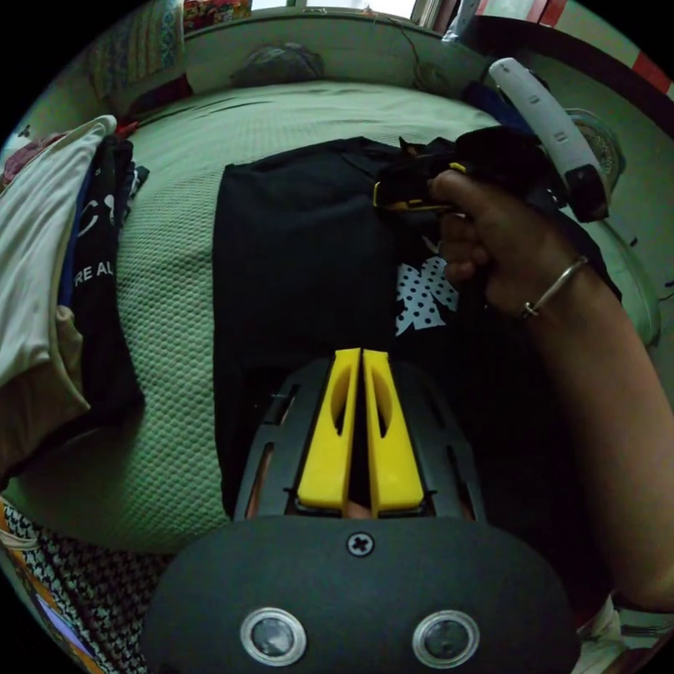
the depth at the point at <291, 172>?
~30.8 cm

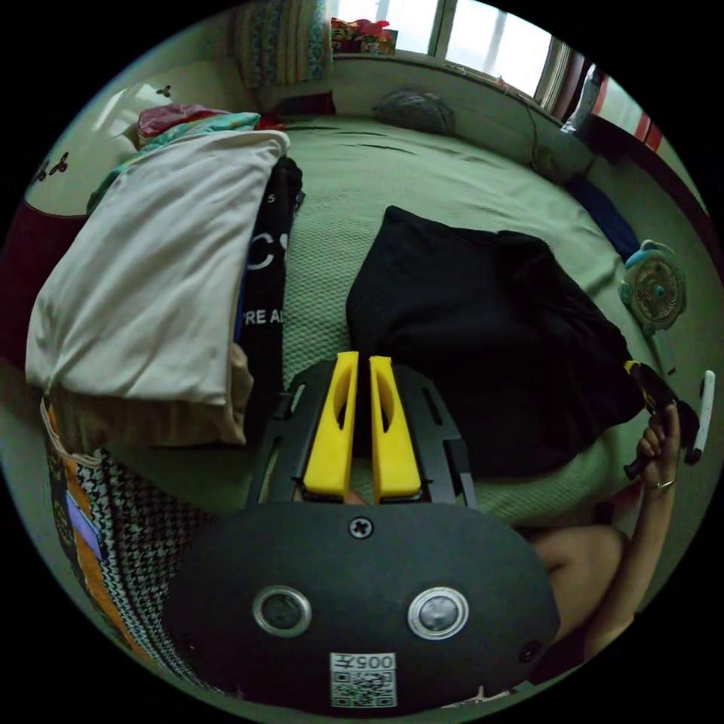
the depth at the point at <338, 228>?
~33.1 cm

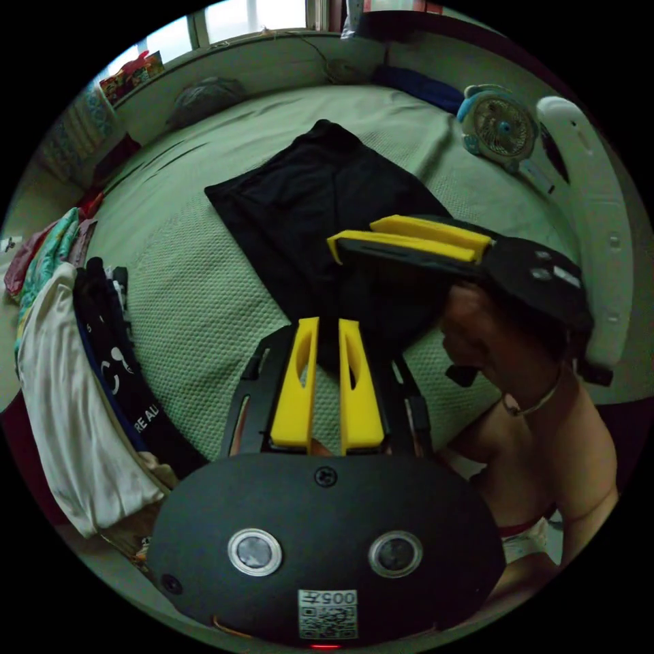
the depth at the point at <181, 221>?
~29.4 cm

